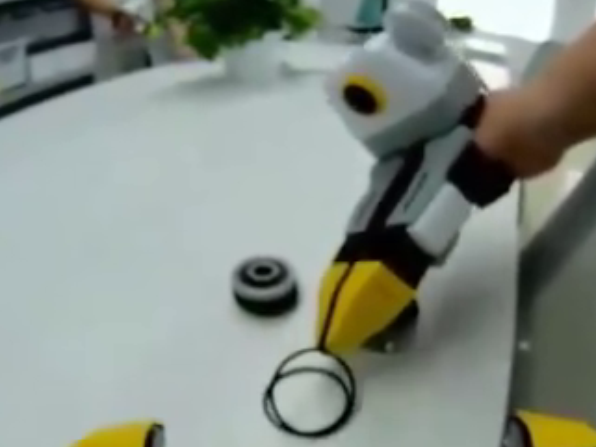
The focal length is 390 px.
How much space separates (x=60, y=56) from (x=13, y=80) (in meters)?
0.358

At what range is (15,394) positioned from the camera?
0.178m

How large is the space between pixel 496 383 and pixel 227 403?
14.9 cm

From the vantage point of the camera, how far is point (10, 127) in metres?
0.760

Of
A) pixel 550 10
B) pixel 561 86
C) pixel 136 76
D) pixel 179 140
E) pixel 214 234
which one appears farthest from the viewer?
pixel 550 10

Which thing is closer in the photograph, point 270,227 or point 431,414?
point 431,414

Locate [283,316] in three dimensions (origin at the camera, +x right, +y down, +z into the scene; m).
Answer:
(-0.010, 0.058, 0.243)

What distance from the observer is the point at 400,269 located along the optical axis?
18.1cm

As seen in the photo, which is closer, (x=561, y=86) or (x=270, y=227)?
(x=561, y=86)

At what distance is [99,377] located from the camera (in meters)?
0.196

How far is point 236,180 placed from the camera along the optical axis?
41.9 cm

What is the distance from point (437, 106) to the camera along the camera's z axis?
7.49 inches

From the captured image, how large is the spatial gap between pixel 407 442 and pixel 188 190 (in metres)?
0.323

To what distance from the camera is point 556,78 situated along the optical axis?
20.1 cm

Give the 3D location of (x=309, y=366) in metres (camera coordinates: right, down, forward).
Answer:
(0.005, 0.078, 0.207)

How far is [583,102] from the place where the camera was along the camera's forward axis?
0.193 metres

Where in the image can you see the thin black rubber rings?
[310,395]

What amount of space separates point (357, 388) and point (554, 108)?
20.4cm
